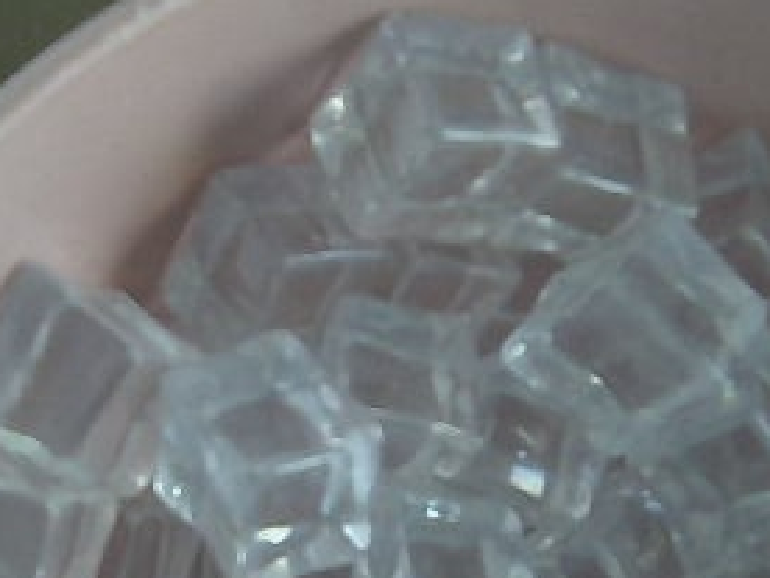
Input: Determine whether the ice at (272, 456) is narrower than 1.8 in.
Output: Yes.
